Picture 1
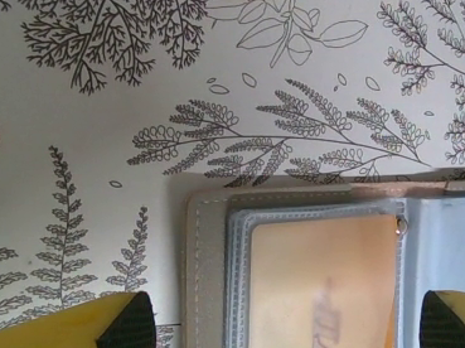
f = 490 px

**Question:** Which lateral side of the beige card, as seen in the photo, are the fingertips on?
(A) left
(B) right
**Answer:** (A)

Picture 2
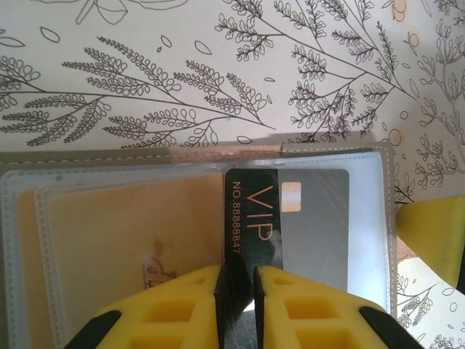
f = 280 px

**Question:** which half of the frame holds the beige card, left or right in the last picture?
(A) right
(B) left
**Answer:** (B)

